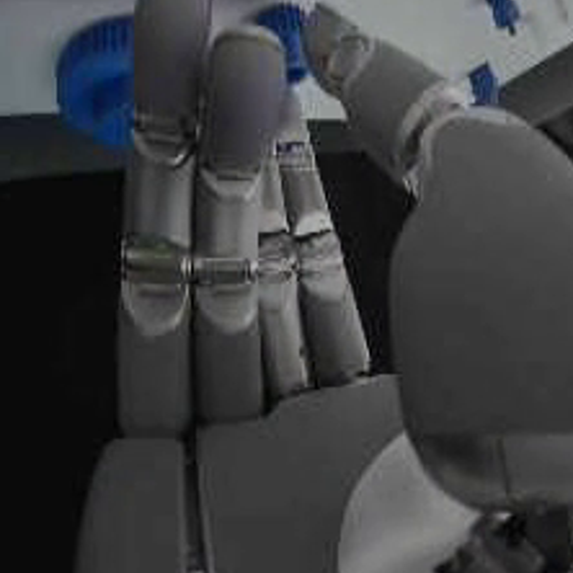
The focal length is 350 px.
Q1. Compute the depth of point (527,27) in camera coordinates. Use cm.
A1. 15.5 cm

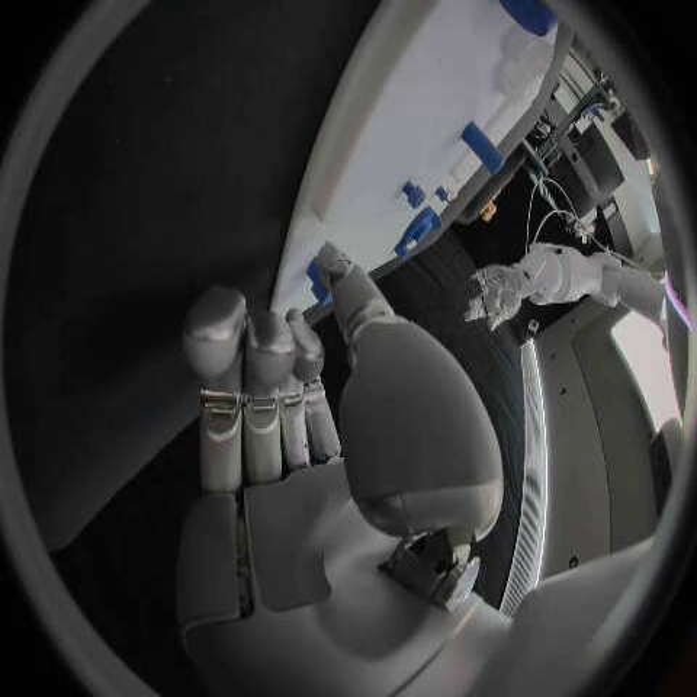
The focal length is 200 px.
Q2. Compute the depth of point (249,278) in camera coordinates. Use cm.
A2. 10.5 cm

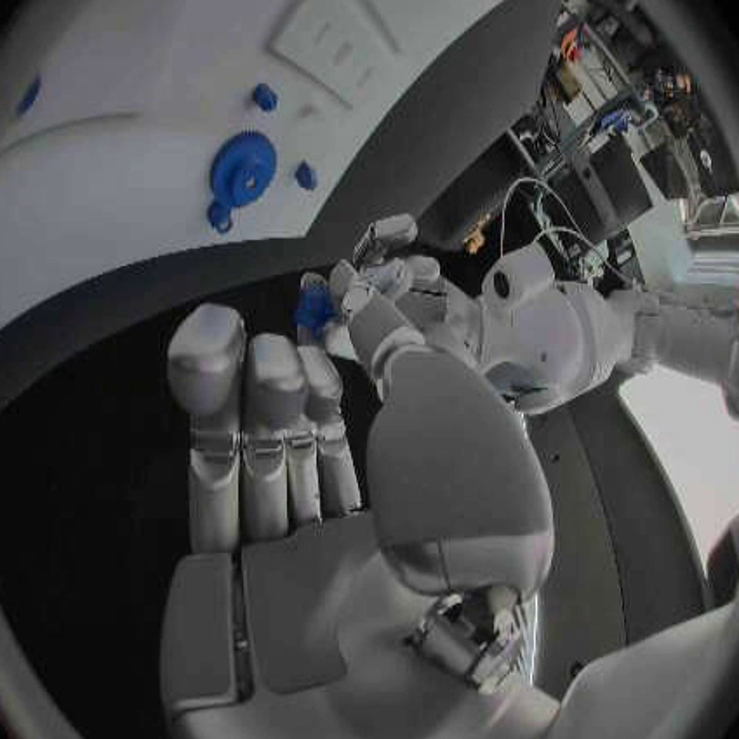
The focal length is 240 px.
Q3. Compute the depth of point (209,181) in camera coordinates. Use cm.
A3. 14.3 cm

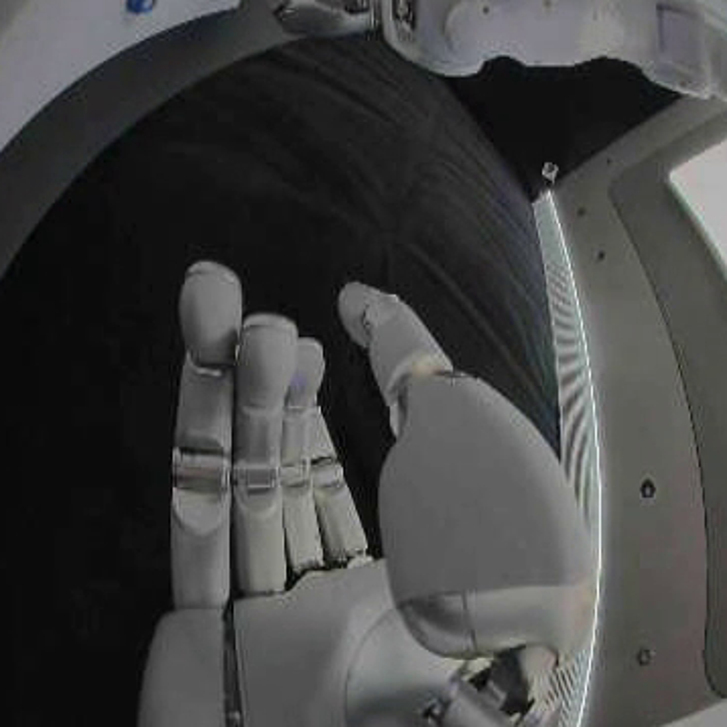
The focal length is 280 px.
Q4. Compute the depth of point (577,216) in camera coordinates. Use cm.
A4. 192.7 cm

